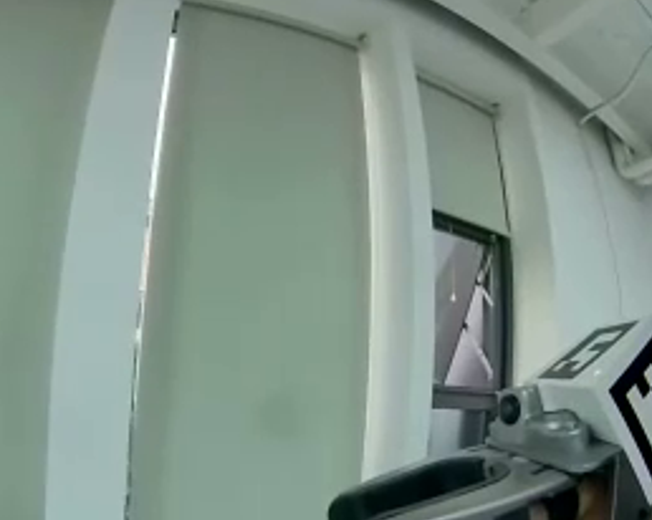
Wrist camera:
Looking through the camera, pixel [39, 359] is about 0.80 m away.
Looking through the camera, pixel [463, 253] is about 1.96 m away.
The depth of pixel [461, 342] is 1.90 m.
